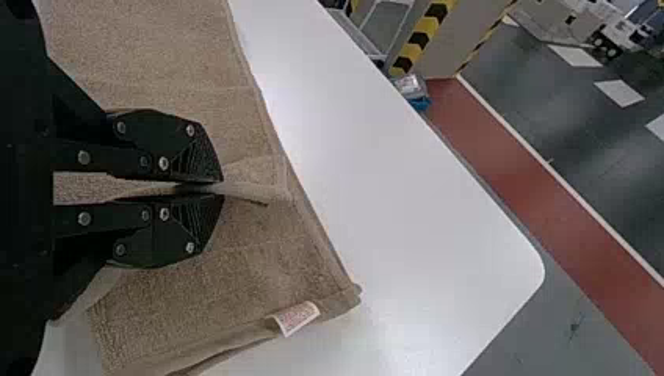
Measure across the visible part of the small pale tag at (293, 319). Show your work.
Physical size ≈ 3.1 cm
Edge pixels: (278, 326), (318, 310)
Size in the image = sqrt((318 - 278)^2 + (326 - 310)^2) = 43 px
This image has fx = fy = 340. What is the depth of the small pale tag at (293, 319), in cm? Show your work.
Distance = focal length * physical size / size in the image = 340 * 3.1 / 43 = 24.5 cm
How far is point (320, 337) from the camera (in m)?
0.240
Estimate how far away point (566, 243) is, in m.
2.013
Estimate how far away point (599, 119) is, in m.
4.100
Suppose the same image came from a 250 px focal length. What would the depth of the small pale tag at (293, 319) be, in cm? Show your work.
Distance = focal length * physical size / size in the image = 250 * 3.1 / 43 = 18.0 cm
